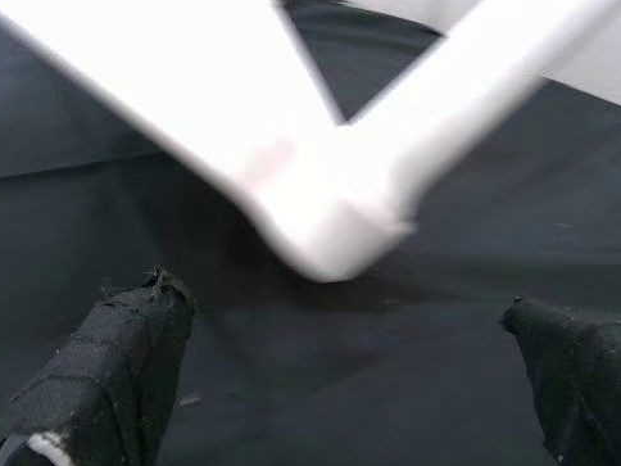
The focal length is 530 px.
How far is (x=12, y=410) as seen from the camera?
6.4 centimetres

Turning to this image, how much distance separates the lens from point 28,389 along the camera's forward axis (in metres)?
0.07

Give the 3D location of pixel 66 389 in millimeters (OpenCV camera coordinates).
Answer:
(-30, 19, 63)

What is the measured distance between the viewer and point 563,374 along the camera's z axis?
0.08m

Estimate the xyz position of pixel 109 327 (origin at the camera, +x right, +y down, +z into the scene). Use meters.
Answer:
(-0.029, 0.014, 0.076)

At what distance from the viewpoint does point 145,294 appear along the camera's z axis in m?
0.09

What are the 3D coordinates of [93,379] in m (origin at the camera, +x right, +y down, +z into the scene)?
(-0.027, 0.018, 0.065)

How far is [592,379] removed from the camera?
0.246 feet

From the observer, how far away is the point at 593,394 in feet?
0.24

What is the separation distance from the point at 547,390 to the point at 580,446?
0.01 metres

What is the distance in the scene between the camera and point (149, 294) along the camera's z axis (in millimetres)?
91

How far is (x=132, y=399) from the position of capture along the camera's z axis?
0.07 m

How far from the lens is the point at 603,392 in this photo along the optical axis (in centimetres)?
7.2
